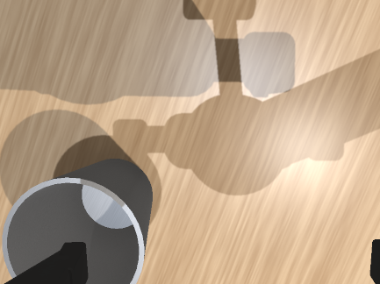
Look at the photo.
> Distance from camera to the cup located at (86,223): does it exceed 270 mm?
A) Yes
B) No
A) Yes
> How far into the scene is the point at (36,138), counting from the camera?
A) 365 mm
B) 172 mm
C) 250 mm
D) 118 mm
A) 365 mm
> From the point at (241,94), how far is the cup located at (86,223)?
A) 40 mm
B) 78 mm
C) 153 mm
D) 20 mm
C) 153 mm
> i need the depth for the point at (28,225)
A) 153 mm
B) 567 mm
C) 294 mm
C) 294 mm
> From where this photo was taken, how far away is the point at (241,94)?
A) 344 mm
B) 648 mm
A) 344 mm
